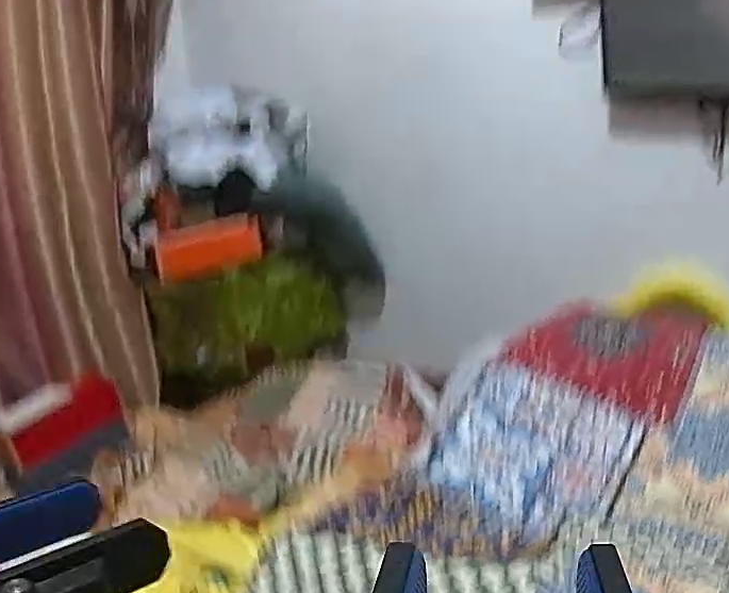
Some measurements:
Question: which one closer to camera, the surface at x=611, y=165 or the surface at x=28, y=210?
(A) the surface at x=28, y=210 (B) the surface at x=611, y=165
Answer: B

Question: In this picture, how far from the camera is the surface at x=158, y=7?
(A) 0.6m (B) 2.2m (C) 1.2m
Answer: B

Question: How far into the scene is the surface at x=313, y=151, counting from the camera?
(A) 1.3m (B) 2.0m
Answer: B

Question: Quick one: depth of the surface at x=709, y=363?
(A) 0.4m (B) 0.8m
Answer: B

